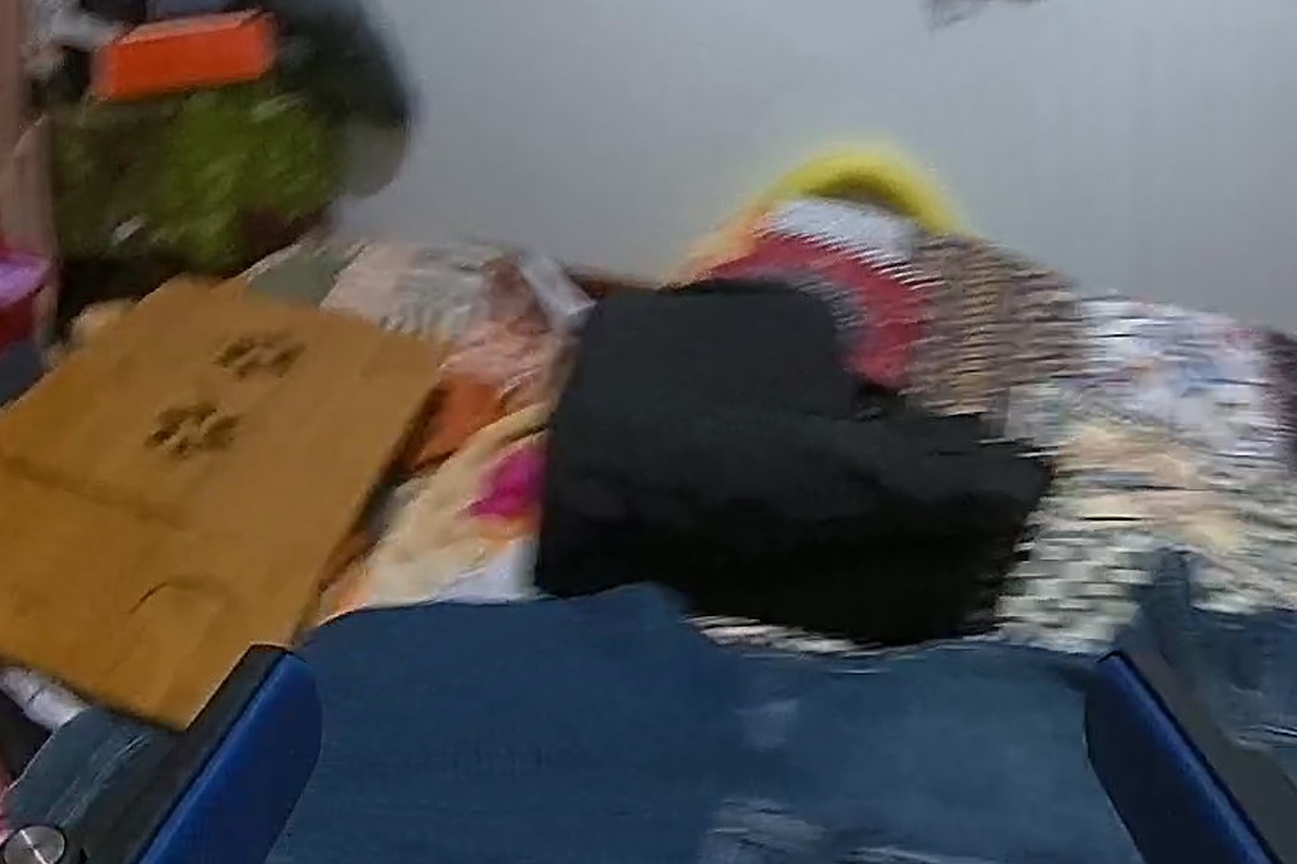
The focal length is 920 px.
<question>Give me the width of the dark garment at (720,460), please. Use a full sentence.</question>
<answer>From the image, the width of the dark garment at (720,460) is estimated at 10in.</answer>
